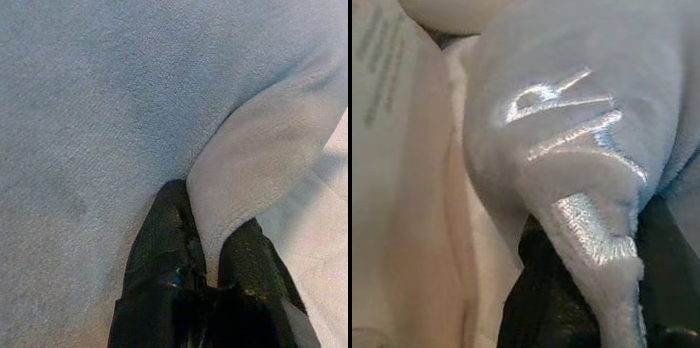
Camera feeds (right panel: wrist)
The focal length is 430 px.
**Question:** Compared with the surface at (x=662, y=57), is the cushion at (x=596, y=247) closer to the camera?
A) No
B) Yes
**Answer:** B) Yes

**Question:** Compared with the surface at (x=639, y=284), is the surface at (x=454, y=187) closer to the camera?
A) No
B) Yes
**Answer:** A) No

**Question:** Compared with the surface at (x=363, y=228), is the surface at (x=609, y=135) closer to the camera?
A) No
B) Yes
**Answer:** B) Yes

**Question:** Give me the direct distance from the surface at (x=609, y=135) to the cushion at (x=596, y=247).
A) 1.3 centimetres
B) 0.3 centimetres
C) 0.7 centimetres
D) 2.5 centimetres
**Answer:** D) 2.5 centimetres

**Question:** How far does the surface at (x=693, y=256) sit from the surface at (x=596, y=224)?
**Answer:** 1.7 centimetres

